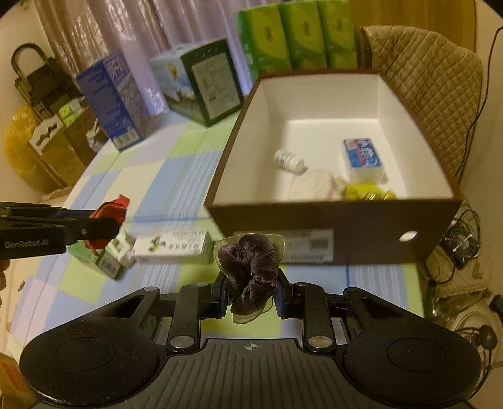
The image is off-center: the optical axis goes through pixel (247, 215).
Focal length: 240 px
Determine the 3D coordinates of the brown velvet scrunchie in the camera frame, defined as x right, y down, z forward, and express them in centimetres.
[-0.1, 2.3, 12.5]

